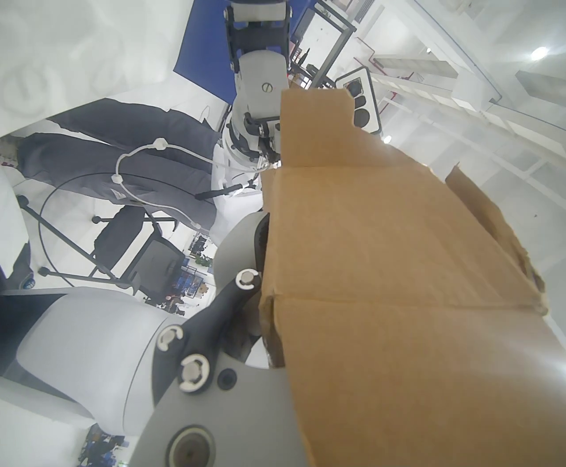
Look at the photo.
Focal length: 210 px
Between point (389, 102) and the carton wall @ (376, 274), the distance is 819.3 centimetres.
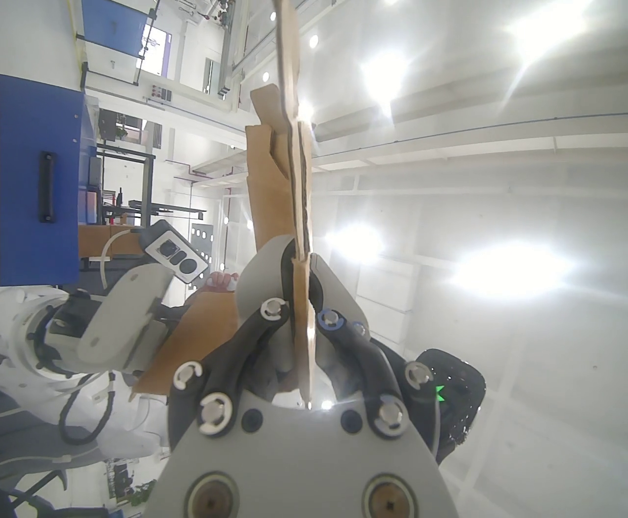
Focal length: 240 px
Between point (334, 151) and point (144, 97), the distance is 431.0 centimetres.
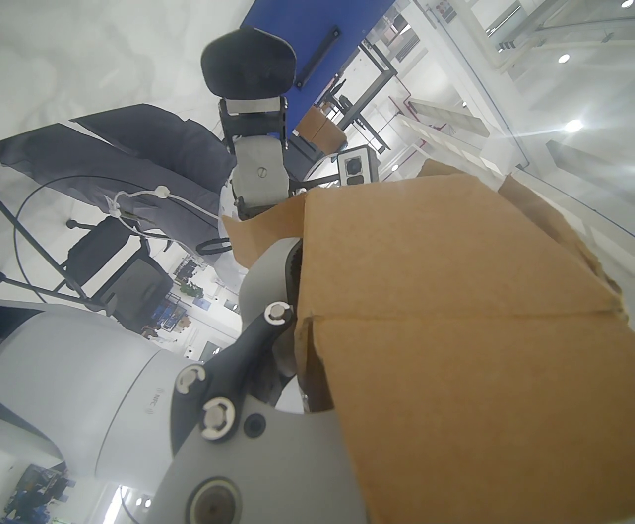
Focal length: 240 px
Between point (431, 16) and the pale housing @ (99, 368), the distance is 631.0 centimetres.
